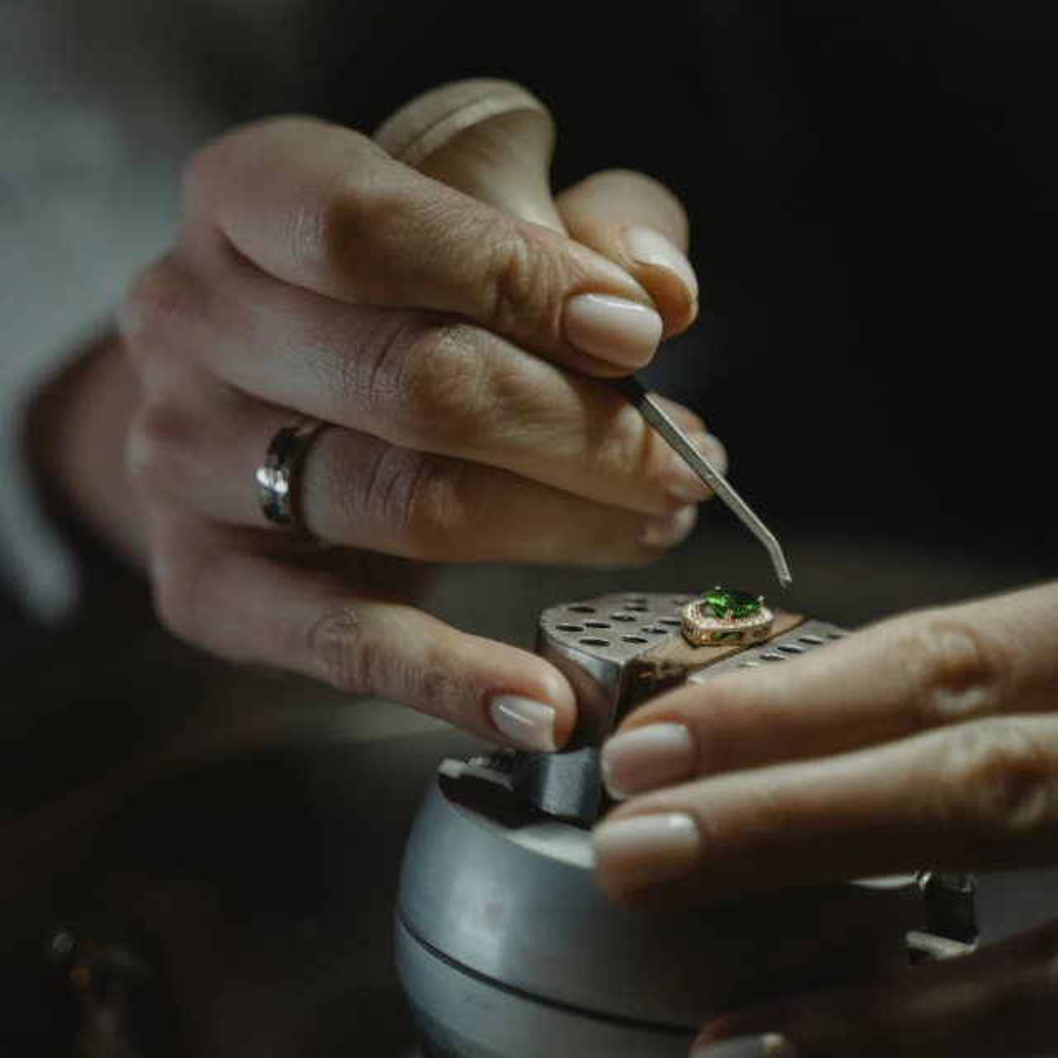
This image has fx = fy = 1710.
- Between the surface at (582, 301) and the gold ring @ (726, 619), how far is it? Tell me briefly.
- My estimate is 5 centimeters.
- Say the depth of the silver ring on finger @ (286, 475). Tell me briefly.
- I'd say 29 centimeters.
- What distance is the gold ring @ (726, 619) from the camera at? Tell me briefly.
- Somewhere near 25 centimeters.
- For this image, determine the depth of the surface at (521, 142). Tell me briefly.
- 28 centimeters from the camera.
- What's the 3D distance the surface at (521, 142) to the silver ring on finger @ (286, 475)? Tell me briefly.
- 7 centimeters or so.
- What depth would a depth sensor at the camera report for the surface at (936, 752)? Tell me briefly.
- Its depth is about 22 centimeters.
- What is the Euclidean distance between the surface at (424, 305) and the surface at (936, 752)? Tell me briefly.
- Somewhere around 10 centimeters.
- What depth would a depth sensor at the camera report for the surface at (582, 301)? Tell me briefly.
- 26 centimeters.
